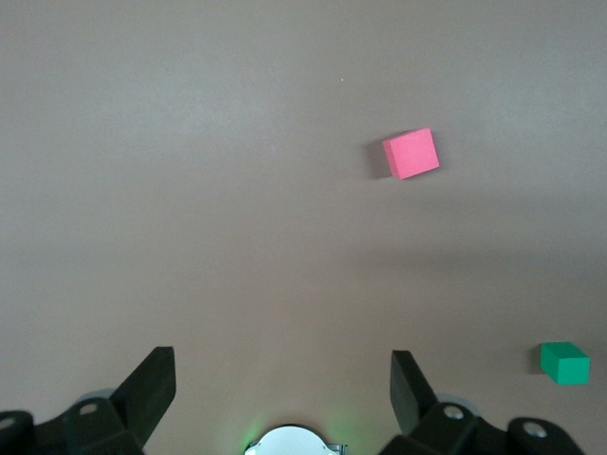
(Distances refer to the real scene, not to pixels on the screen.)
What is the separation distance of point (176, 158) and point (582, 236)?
687mm

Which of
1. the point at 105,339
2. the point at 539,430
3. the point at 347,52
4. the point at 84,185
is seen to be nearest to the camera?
the point at 539,430

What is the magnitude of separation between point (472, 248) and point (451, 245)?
0.117ft

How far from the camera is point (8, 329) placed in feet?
2.260

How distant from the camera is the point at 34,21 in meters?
0.567

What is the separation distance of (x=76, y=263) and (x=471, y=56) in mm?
744

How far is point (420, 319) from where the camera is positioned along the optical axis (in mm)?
652

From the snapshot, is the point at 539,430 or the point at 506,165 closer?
the point at 539,430

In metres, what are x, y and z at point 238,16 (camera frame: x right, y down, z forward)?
(-0.103, -0.326, 0.553)

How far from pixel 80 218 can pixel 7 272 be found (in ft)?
0.596

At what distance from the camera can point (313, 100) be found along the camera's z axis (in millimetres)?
576

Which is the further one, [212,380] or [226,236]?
[212,380]

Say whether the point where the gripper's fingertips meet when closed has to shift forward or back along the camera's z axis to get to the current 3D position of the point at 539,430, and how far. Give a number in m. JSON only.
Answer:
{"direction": "back", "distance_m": 0.070}

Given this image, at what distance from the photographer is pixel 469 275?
2.067ft

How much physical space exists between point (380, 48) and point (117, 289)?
1.984ft

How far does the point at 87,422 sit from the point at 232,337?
59.8cm

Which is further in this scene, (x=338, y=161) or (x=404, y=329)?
(x=404, y=329)

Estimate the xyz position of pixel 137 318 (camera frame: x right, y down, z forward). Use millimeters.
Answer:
(-310, 161, 673)

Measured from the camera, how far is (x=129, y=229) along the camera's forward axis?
636 millimetres

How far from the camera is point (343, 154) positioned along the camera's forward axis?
23.36 inches

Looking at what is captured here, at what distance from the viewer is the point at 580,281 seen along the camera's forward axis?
2.050 ft

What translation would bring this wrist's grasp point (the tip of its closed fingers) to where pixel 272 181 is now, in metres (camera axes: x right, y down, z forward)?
(-0.045, -0.145, 0.443)

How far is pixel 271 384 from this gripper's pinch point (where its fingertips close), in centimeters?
57.8

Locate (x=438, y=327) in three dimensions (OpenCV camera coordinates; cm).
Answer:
(23.6, 17.1, 65.4)

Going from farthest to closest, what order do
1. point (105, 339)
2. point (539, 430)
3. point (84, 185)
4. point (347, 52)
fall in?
point (105, 339), point (84, 185), point (347, 52), point (539, 430)

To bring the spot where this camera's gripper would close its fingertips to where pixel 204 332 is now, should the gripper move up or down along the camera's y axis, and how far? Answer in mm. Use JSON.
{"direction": "down", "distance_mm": 123}

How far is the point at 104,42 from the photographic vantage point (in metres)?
0.569
